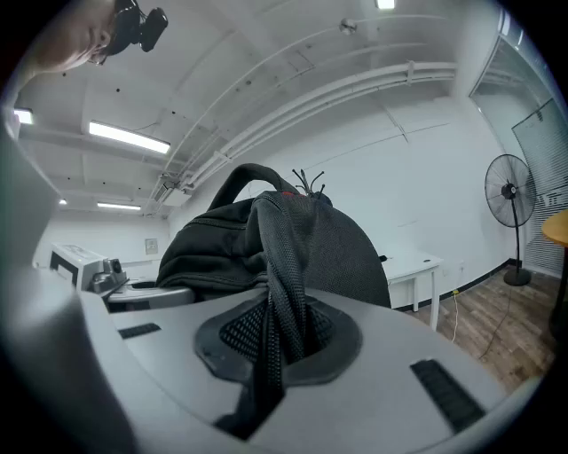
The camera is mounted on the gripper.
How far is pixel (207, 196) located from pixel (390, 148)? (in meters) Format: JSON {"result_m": 3.56}
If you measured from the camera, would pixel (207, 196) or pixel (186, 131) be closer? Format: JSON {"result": "pixel (186, 131)"}
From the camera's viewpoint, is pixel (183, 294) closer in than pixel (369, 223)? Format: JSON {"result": true}
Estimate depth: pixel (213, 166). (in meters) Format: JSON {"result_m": 2.14}
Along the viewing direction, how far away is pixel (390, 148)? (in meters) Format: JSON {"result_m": 1.28}
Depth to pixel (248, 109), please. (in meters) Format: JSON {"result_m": 2.01}
